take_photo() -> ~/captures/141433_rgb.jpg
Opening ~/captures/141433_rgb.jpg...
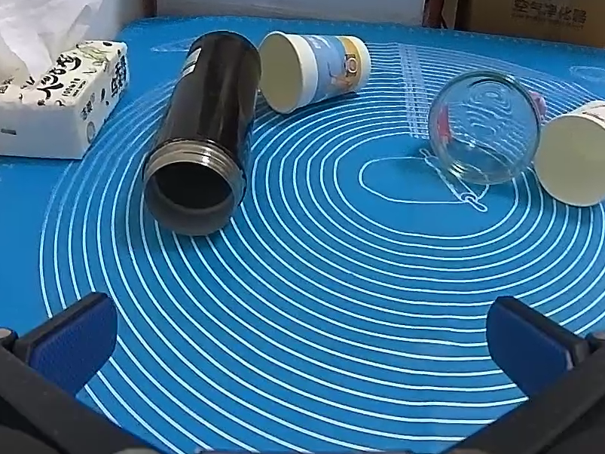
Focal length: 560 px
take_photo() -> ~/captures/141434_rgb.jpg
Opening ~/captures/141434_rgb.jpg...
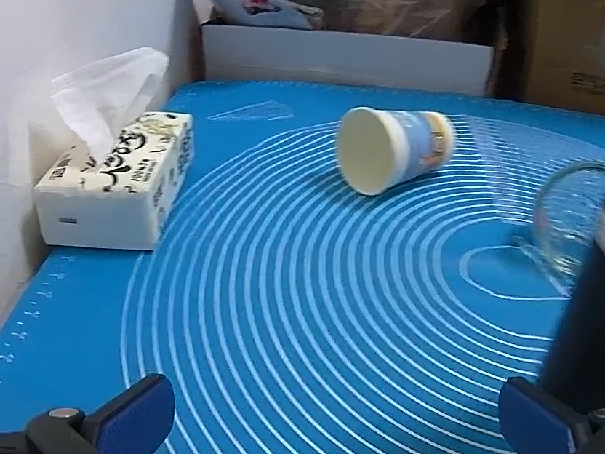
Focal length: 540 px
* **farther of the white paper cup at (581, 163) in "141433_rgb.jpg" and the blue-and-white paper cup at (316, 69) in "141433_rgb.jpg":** the blue-and-white paper cup
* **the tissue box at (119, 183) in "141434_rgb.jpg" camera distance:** 336 millimeters
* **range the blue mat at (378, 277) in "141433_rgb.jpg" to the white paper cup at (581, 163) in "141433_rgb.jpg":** 173 millimeters
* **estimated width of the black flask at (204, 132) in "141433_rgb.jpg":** 56 millimeters
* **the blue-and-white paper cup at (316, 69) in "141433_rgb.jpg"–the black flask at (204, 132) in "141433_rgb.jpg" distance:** 150 millimeters
